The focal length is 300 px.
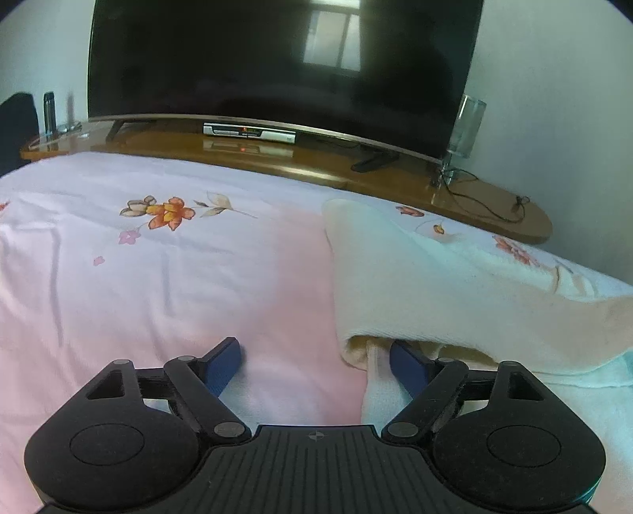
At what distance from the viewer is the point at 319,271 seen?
213mm

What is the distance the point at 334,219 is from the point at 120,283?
0.565ft

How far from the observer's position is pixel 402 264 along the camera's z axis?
18.4 cm

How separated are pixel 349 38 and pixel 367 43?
0.04m

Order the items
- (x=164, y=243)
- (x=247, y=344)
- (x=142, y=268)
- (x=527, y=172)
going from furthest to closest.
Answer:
(x=527, y=172)
(x=164, y=243)
(x=142, y=268)
(x=247, y=344)

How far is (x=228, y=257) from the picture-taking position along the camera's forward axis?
20.6cm

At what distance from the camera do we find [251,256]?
0.21 meters

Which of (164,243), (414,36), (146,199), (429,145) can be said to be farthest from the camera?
(429,145)

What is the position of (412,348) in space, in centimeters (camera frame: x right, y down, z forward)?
(4.3, 3.4, 12.7)

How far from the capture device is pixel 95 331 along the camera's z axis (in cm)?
13.2

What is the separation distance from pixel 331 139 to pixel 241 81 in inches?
11.71

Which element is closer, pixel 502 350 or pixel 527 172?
pixel 502 350

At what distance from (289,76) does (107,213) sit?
24.23 inches

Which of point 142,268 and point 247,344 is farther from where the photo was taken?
point 142,268

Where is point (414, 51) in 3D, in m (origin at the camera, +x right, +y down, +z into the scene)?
(0.235, -0.533, 0.541)

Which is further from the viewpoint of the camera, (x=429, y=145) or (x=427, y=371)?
(x=429, y=145)

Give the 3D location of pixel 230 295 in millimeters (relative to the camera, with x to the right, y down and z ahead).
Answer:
(-53, 14, 178)

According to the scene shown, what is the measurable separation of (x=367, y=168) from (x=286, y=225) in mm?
503

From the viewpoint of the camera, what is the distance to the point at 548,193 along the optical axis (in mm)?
873

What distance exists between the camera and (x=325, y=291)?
0.20 metres

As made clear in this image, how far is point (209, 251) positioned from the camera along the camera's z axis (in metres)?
0.21

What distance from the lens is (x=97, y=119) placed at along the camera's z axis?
73.2 centimetres

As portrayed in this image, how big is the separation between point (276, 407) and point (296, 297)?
7.8cm
